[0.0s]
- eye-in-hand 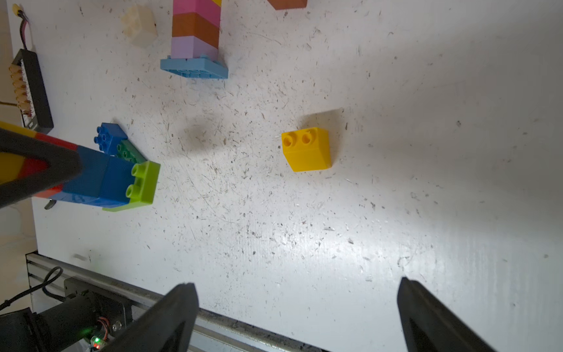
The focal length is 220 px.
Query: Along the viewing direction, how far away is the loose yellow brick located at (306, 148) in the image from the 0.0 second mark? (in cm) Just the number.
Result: 17.0
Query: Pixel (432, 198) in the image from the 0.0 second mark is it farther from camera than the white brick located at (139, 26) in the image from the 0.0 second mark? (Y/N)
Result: N
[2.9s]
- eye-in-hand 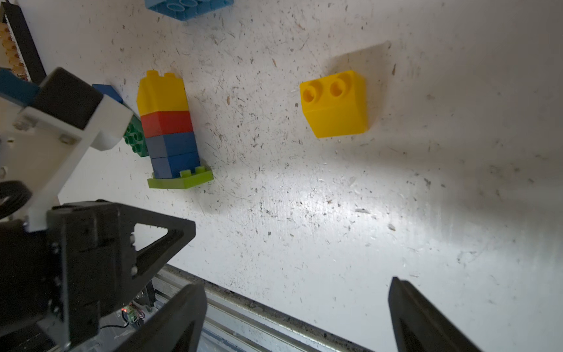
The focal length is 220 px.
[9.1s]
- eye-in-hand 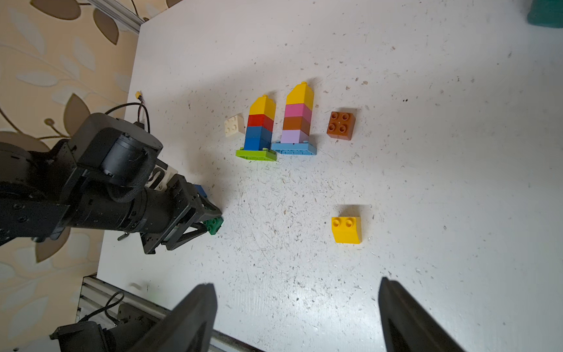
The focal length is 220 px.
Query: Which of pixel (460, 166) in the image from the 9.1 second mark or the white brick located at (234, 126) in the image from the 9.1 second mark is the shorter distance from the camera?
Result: pixel (460, 166) in the image from the 9.1 second mark
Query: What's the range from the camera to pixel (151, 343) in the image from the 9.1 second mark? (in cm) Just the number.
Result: 6.8
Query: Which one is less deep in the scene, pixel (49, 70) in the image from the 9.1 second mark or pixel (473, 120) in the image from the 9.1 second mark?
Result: pixel (473, 120) in the image from the 9.1 second mark
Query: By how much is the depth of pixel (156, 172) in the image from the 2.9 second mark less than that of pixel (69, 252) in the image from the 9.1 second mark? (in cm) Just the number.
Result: 38.4
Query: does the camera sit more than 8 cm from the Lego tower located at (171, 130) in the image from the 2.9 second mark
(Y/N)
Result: Y
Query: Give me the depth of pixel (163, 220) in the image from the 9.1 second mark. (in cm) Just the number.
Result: 31.7
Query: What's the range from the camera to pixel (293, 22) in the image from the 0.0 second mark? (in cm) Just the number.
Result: 19.9
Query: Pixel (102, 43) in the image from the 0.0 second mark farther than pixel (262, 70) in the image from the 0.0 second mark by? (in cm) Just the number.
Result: 11.9
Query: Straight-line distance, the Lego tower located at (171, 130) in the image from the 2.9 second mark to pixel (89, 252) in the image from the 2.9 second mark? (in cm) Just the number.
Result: 10.6
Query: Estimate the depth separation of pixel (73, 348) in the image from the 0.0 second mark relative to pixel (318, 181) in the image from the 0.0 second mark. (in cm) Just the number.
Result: 20.7
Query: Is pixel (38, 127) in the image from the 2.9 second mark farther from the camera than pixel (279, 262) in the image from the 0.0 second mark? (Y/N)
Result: N
